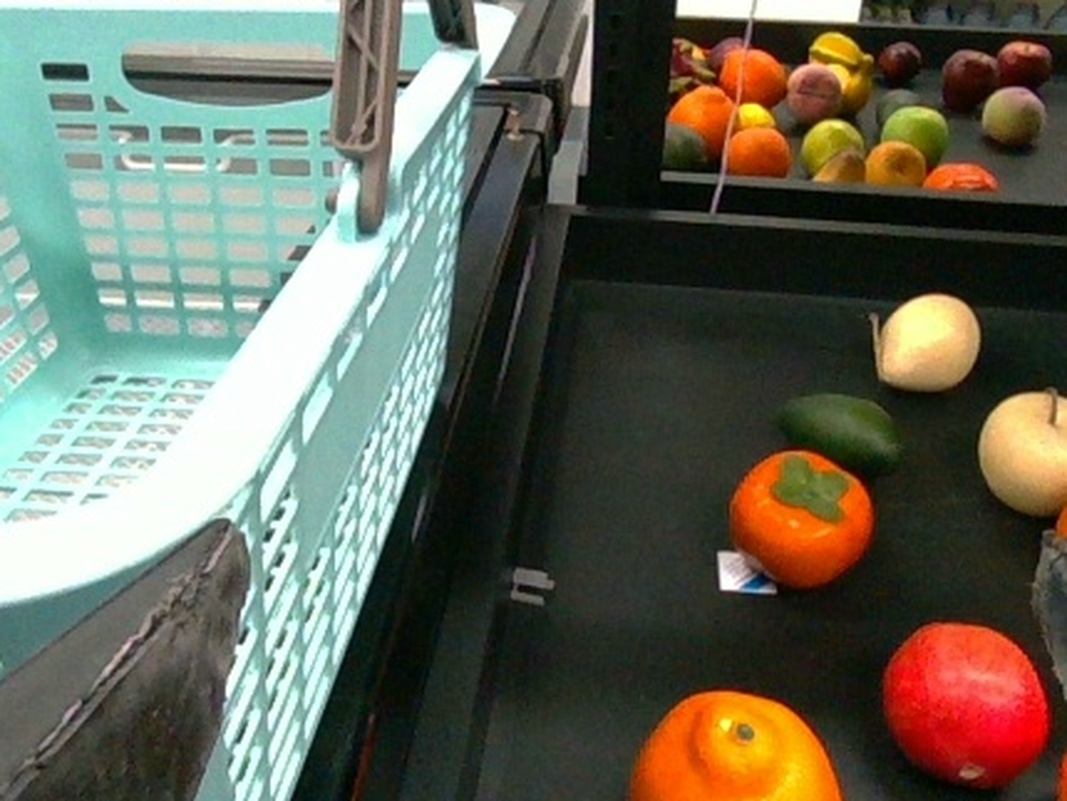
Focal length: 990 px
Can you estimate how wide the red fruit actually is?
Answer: Approx. 8.0 cm.
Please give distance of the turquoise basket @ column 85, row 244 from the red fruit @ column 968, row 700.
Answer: Approx. 50.8 cm.
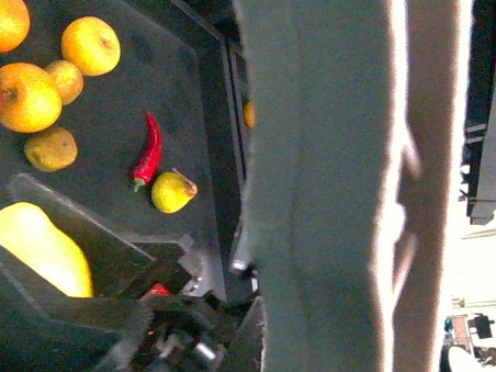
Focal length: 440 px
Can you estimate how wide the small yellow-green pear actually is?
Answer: Approx. 7.2 cm.
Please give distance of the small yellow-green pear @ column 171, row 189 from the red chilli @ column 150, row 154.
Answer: Approx. 6.9 cm.
